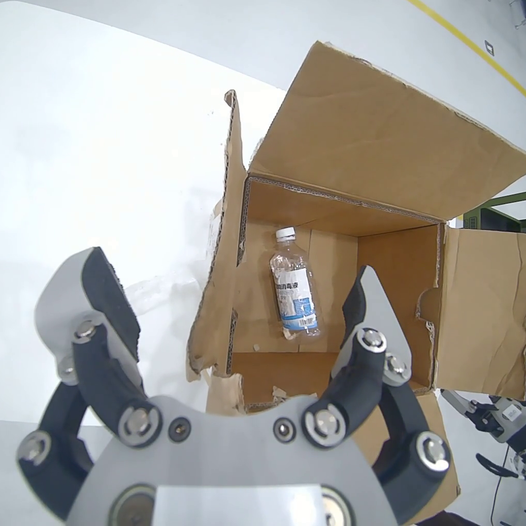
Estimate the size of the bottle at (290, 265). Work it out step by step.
Physical size ≈ 17.5 cm
Endpoints: (283, 228), (303, 335)
Apparent size = √((303 - 283)² + (335 - 228)²) = 109 px
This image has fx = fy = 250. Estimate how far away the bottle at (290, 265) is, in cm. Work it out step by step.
Distance from the camera = focal length × physical size / apparent size = 250 × 17.5 / 109 = 40.1 cm
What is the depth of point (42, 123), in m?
0.331
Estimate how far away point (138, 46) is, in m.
0.374
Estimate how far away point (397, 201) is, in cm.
29.0
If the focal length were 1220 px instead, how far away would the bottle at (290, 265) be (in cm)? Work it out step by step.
Distance from the camera = focal length × physical size / apparent size = 1220 × 17.5 / 109 = 195.9 cm
